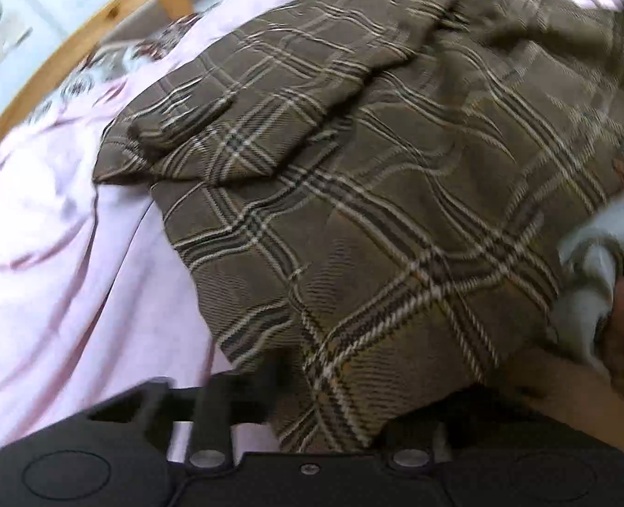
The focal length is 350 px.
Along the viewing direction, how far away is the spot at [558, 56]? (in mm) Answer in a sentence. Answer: In camera coordinates, the spot at [558, 56] has a depth of 166 mm.
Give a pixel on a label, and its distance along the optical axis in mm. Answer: This image doesn't seem to have a label in it.
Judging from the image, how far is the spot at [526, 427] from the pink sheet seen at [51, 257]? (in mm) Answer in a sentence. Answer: The estimated distance from the pink sheet seen at [51, 257] to the spot at [526, 427] is 324 mm.
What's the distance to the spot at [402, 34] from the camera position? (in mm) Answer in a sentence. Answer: Measured from the camera, the spot at [402, 34] is 243 mm away.
